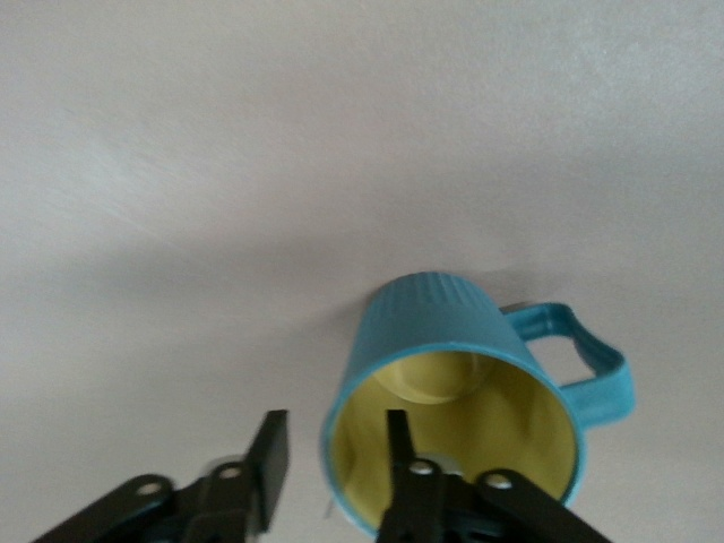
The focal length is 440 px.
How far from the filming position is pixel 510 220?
21.3cm

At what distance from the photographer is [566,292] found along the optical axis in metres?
0.22

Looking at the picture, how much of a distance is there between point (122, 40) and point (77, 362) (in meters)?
0.18

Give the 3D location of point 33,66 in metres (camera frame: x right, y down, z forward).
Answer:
(-0.163, -0.102, 0.214)

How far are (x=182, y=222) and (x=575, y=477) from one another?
209mm

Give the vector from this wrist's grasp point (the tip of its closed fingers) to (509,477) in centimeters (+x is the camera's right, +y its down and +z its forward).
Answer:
(4.7, -0.9, -5.6)

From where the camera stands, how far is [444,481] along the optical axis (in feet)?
0.37

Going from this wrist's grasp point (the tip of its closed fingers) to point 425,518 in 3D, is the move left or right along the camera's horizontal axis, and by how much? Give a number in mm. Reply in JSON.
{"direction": "right", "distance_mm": 23}

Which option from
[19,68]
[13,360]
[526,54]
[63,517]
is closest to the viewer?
[526,54]

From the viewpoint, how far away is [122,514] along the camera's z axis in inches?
3.88

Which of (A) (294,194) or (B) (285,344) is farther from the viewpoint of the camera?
(B) (285,344)

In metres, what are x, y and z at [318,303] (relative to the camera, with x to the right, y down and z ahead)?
(-0.025, 0.016, 0.233)

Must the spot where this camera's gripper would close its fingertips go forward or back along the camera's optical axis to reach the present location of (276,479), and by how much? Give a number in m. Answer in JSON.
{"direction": "back", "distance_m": 0.024}

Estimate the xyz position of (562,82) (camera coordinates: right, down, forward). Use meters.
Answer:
(0.089, -0.086, 0.195)

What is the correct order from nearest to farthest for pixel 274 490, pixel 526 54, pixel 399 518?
1. pixel 399 518
2. pixel 274 490
3. pixel 526 54

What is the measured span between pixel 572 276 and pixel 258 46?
187 mm

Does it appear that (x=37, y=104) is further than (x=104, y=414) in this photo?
No

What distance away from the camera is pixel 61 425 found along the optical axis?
26.9 cm

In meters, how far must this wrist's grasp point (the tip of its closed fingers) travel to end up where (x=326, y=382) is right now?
0.08

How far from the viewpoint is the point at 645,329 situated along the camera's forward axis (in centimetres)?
21.9

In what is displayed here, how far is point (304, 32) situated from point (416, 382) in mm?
180

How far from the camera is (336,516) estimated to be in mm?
267

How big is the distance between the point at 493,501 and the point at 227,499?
6.3cm

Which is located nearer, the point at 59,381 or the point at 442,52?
the point at 442,52

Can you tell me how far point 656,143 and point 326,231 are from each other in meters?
0.16

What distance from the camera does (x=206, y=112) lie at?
0.21 meters

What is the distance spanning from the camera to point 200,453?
0.26 m
